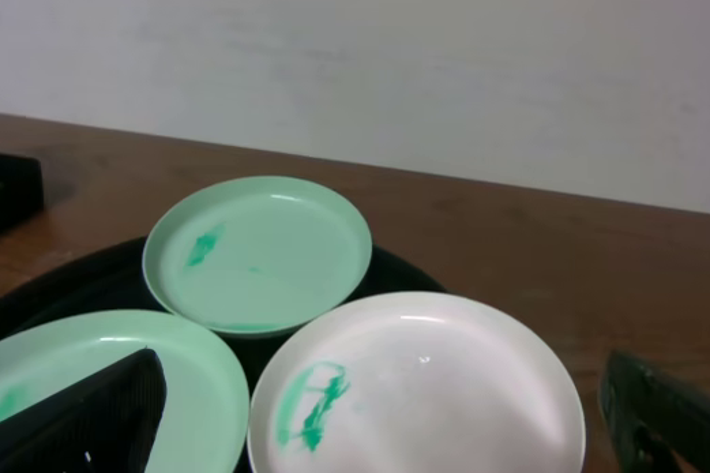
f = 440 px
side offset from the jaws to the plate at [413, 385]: Right 2.4 centimetres.
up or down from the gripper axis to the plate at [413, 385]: Down.
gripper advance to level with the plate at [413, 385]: 14.4 centimetres.
